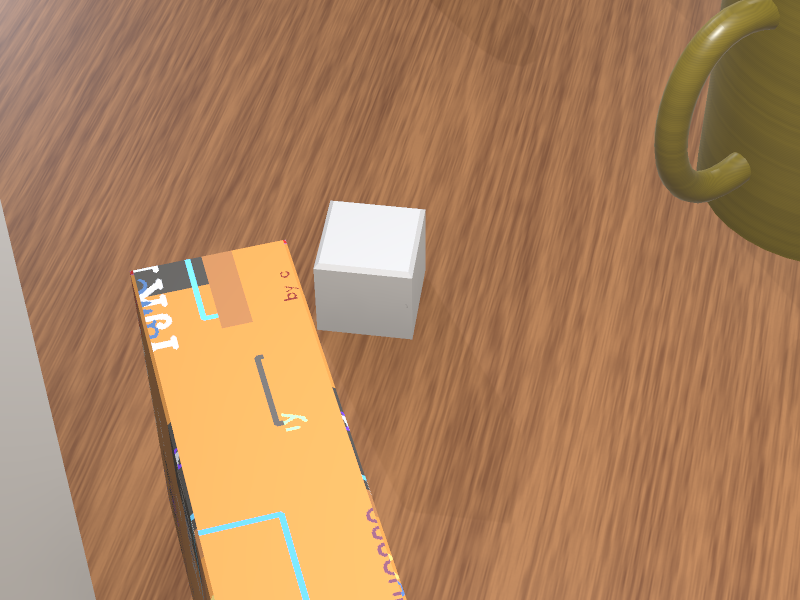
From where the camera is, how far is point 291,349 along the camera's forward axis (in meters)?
0.414

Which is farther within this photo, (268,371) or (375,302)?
(375,302)

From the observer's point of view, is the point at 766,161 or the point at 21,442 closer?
the point at 21,442

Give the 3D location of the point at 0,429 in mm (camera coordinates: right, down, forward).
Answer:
(-79, 26, 352)

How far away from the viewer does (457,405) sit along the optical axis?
524mm

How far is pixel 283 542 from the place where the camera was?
0.376m

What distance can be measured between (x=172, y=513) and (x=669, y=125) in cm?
18.0

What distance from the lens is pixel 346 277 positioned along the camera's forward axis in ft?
1.720

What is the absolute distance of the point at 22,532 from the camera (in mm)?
377

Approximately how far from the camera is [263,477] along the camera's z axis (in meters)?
0.388

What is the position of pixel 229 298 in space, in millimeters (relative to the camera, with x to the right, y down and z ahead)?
(-41, 0, 425)

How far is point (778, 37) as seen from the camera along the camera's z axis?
1.679 ft

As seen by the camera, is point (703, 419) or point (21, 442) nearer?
point (21, 442)

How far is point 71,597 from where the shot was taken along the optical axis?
0.399 m

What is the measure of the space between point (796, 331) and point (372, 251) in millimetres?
133

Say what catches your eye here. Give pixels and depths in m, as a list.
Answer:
- block (370,269): 0.522 m

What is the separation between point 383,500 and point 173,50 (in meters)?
0.215

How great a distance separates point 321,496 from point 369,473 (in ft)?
0.404
